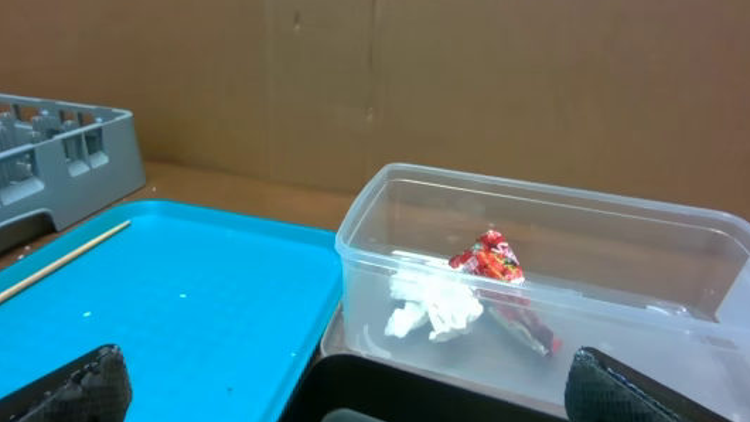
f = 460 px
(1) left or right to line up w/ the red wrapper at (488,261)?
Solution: right
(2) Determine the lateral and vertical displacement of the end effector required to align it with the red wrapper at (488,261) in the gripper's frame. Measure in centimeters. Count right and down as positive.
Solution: (12.9, 15.3)
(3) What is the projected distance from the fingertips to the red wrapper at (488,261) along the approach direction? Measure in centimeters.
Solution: 28.9
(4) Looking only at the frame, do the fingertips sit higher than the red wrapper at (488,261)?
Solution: no
